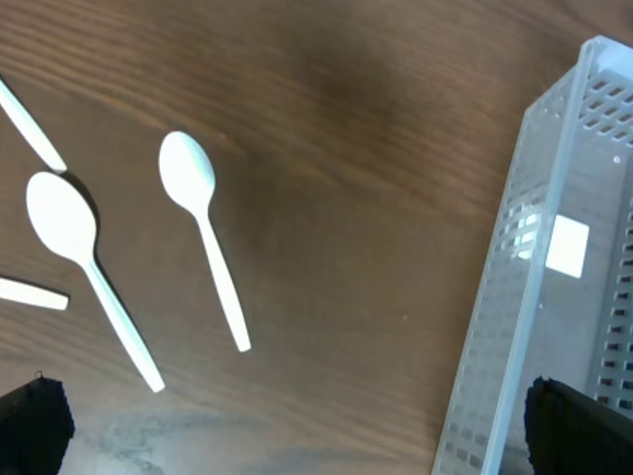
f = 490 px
please estimate depth for the white spoon near column 186, row 168
(A) 359 millimetres
(B) 504 millimetres
(A)
Left or right of the claw is the white perforated container near column 600, row 309?
(A) left
(B) right
(B)
Question for the scene: gripper goes 100 millimetres ahead in its facing direction — is the white perforated container near column 600, row 309 still beyond it?
(A) No
(B) Yes
(B)
